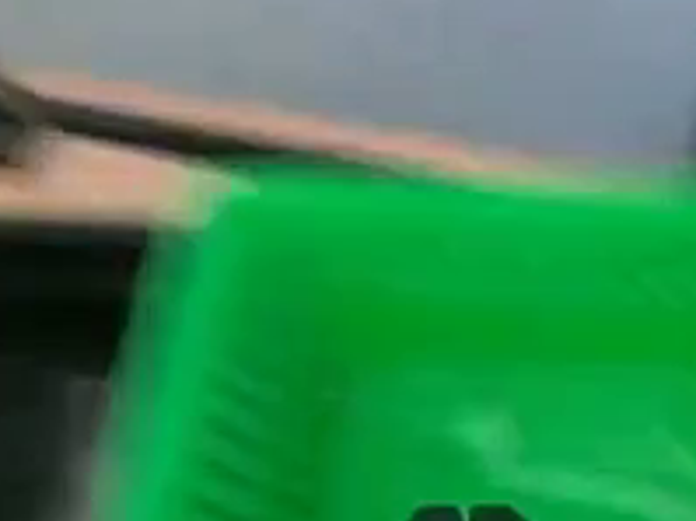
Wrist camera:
[request] Distance between point [571, 131] and the green basket at [512, 375] please
Reply in plain English.
[reply] distance from point [571, 131] to the green basket at [512, 375] is roughly 98.7 cm
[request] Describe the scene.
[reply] A bright, basket-like object with ridges along its left side fills much of the blurry view. Behind it are pale tan strips with dark gaps between and below them, and a plain grey area lies across the top. Small black rounded shapes poke in at the bottom edge.
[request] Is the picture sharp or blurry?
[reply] Blurry
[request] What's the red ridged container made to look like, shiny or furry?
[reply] It's green, not red, and looks shiny.
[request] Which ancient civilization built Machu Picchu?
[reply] The Inca
[request] Find the depth of point [428, 368]. Reply in plain English.
[reply] The camera sees point [428, 368] at a depth of 22.8 cm.
[request] Okay, point [585, 124] versus the green basket at [512, 375]: which one's closer to the camera? Reply in plain English.
[reply] Weighing point [585, 124] against the green basket at [512, 375] for camera distance, the nearer is the green basket at [512, 375].
